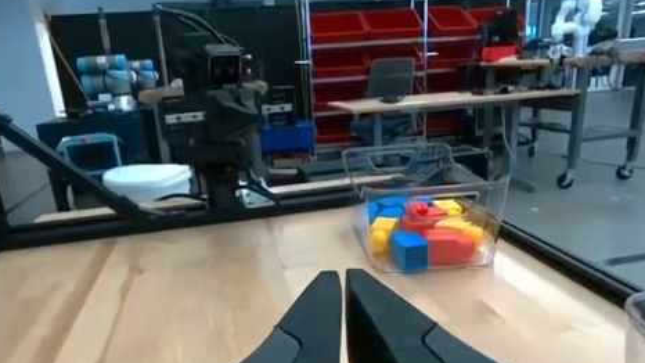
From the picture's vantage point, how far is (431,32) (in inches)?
161.39

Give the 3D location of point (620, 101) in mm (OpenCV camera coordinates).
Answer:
(2520, -668, 3971)

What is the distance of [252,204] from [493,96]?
3.091m

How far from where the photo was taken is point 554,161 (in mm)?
4293

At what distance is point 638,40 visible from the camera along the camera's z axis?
3422 millimetres

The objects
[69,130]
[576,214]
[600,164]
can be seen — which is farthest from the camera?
[600,164]

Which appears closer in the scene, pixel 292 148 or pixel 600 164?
pixel 292 148

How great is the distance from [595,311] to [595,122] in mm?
4142

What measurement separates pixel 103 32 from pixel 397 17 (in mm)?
2582

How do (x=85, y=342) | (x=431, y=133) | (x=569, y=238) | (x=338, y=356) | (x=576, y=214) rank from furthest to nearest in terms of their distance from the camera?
1. (x=431, y=133)
2. (x=576, y=214)
3. (x=569, y=238)
4. (x=85, y=342)
5. (x=338, y=356)

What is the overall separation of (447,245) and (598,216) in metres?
2.907

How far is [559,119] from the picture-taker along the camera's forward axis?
4.204 metres

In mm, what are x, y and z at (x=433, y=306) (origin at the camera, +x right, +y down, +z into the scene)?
(114, 129, 460)

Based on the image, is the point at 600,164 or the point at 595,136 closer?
the point at 595,136

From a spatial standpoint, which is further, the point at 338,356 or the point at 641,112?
the point at 641,112

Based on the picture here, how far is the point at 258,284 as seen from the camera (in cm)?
52.2

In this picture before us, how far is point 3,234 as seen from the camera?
0.665 meters

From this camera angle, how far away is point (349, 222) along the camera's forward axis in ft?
2.346

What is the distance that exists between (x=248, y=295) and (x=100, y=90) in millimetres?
2463

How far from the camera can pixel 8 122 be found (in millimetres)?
632

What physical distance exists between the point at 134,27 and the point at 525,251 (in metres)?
4.125

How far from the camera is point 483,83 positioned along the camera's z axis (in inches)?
156.46

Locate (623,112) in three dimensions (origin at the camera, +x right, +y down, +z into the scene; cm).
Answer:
(256.4, -57.9, 399.8)
